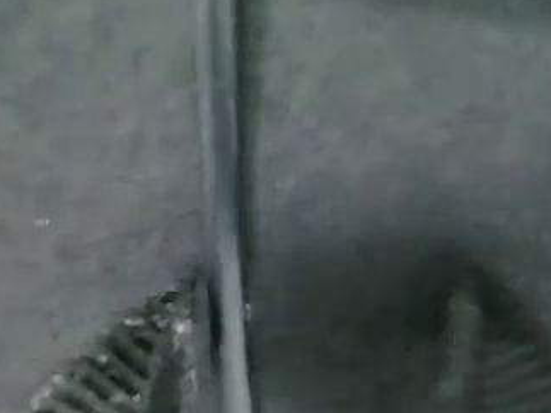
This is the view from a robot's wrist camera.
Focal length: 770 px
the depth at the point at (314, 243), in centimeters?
10.8 cm.
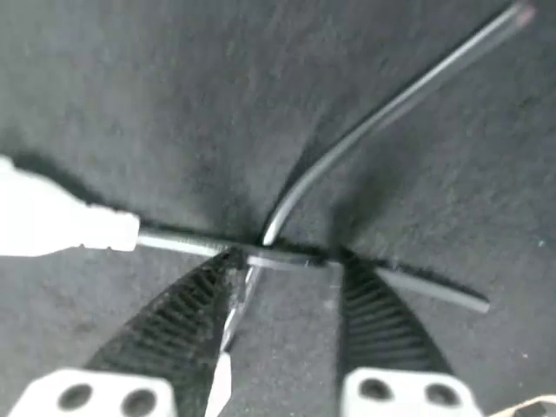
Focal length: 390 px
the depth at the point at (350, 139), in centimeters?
10.7 cm.
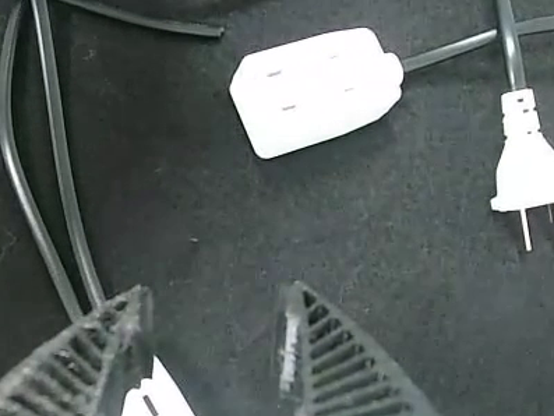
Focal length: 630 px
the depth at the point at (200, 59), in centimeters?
21.5 cm.
